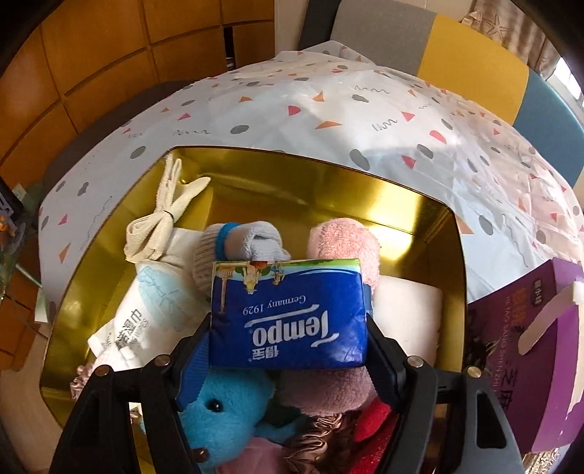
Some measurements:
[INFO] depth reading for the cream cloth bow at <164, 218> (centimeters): 16
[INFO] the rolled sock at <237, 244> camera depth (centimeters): 12
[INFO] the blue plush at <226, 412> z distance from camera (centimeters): 9
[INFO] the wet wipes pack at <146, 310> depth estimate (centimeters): 12
